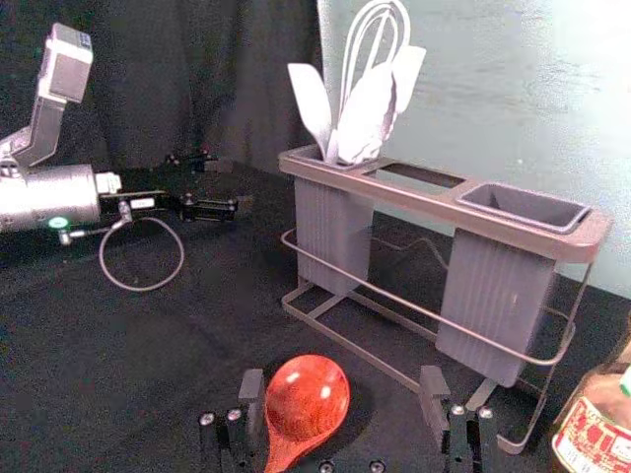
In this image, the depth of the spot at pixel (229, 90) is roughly 0.857 m.
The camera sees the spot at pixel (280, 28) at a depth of 0.832 m.
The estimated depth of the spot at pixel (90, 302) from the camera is 0.413 m.
